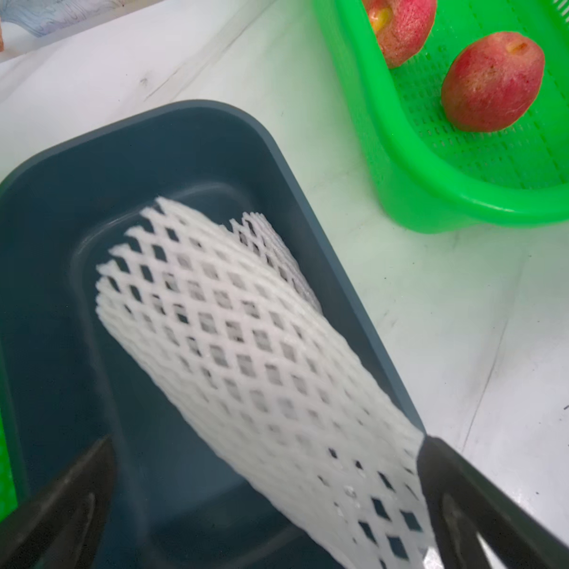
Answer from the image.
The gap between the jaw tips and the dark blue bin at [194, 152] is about 0.172 meters.
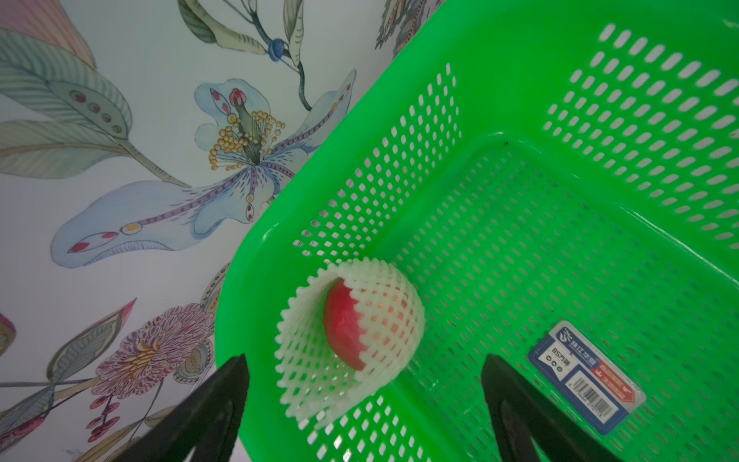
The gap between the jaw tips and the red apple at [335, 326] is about 0.059 meters.
